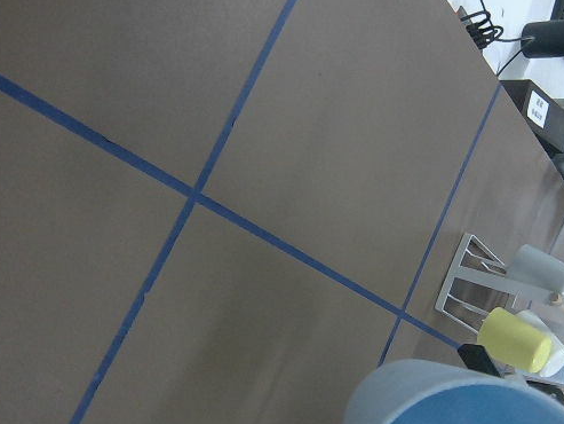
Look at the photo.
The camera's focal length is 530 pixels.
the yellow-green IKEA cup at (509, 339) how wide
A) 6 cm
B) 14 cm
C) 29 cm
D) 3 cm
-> A
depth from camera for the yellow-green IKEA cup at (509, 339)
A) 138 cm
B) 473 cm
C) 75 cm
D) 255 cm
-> C
